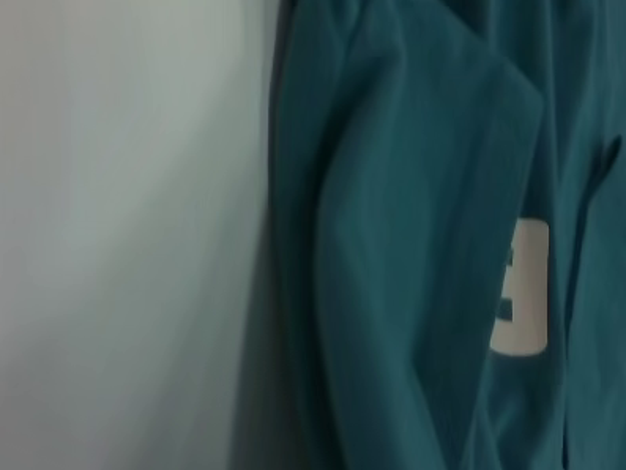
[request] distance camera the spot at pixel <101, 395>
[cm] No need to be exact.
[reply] 19 cm
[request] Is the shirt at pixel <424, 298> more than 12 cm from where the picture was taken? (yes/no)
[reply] yes
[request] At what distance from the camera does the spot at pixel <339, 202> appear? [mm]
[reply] 242 mm
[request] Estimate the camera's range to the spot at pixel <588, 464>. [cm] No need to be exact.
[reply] 42 cm
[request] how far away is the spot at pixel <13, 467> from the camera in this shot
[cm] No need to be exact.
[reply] 17 cm
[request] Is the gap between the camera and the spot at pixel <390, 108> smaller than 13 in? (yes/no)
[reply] yes
